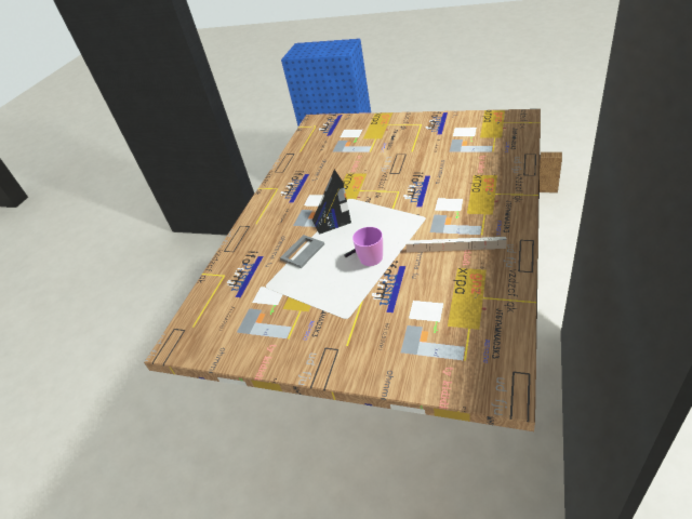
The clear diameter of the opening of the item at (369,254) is 5.8 cm.
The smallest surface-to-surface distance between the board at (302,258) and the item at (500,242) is 18.1 cm.
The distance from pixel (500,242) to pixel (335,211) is 35.4 cm.
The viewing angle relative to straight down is 48°.
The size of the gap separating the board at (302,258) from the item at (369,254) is 9.2 cm.
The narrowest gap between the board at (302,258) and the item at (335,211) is 2.2 cm.
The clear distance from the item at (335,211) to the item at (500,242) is 16.0 cm.
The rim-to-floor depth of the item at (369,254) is 5.2 cm.
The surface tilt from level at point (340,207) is 90°.
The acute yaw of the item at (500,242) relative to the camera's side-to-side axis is 7°.
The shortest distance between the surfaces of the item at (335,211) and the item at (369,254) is 10.2 cm.
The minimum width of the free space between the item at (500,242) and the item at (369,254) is 4.6 cm.
